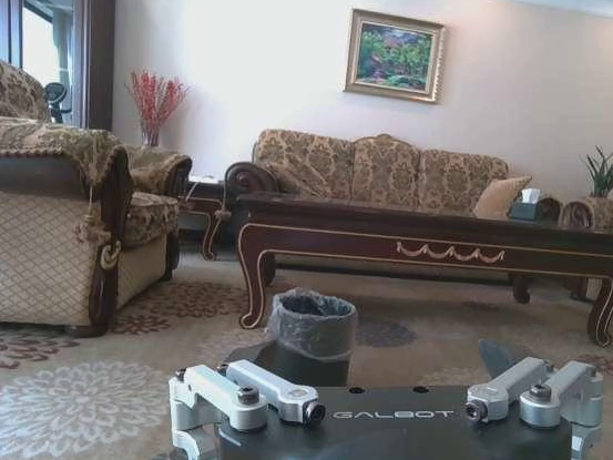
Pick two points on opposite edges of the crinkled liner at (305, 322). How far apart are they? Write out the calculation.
True span ≈ 22.1 cm
Edge pixels: (272, 314), (353, 334)
Apparent span = √((353 − 272)² + (334 − 314)²) = 83 px
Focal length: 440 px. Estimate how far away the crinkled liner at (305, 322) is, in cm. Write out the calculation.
Depth = focal length × true span ÷ apparent span = 440 × 22.1 ÷ 83 = 117.2 cm
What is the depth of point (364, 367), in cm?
145.7
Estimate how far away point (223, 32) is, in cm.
346.9
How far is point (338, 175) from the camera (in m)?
3.434
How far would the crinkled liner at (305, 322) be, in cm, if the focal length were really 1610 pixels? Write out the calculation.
Depth = focal length × true span ÷ apparent span = 1610 × 22.1 ÷ 83 = 428.7 cm
